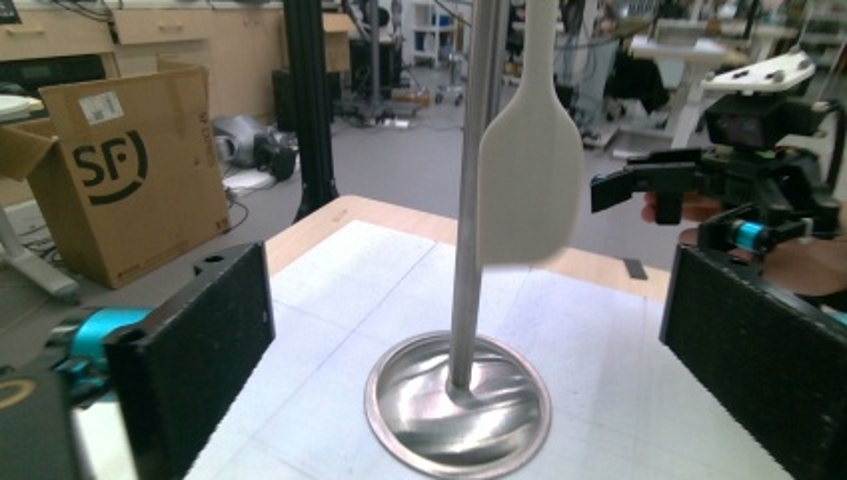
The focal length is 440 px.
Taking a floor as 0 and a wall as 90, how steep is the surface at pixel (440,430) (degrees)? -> 2
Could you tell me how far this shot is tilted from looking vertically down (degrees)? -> 61
